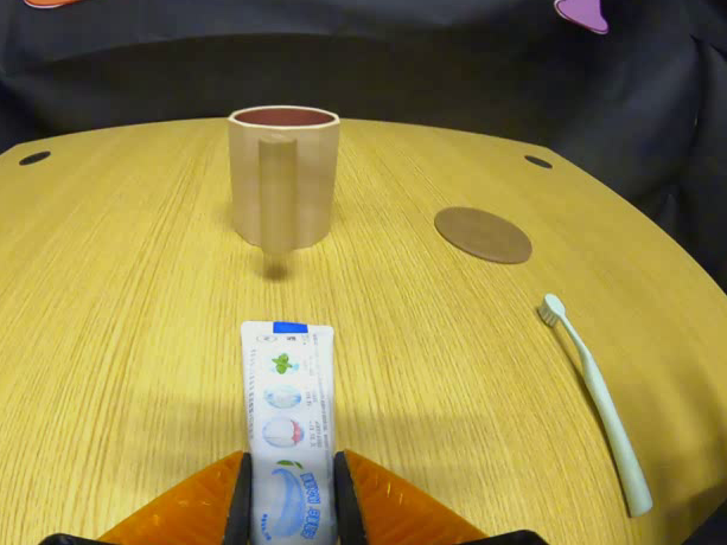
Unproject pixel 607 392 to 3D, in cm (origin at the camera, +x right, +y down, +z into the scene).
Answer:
(16.3, 8.0, 19.8)

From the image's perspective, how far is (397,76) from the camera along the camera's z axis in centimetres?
57.8

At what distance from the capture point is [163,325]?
0.200 m

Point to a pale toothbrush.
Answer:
[620, 441]

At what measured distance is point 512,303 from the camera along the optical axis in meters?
0.270

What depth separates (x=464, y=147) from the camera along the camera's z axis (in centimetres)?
58.0

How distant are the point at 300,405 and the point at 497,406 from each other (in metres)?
0.121

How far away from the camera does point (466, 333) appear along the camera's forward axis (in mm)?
237

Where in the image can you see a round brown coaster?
(483,235)

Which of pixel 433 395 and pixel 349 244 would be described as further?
pixel 349 244

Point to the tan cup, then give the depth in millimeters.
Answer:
(281, 173), 213 millimeters

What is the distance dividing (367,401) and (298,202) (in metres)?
0.154

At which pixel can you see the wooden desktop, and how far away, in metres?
[39,346], 0.164 metres

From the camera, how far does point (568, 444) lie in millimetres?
178

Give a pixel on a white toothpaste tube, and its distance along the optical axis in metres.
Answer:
(288, 429), 0.128 metres

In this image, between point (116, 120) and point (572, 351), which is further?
point (116, 120)

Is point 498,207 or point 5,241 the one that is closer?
point 5,241

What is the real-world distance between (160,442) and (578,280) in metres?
0.353

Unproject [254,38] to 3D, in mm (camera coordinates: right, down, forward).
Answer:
(-148, -430, 479)

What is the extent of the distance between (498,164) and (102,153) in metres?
0.591

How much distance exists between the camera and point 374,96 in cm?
60.0

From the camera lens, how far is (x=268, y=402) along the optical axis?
0.133m
